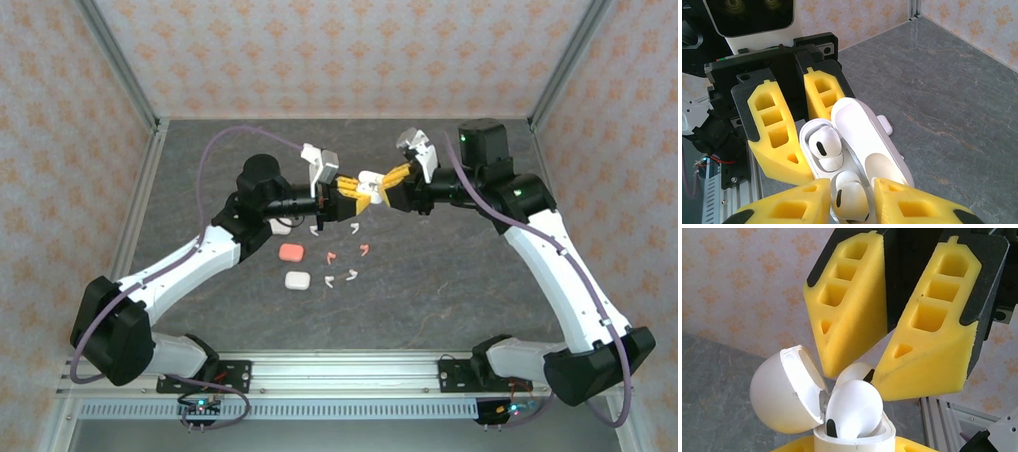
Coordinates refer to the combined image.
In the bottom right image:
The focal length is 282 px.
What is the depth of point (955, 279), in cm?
9.9
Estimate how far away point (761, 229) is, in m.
0.619
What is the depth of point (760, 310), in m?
0.705
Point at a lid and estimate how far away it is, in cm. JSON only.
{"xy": [786, 391], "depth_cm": 6.2}
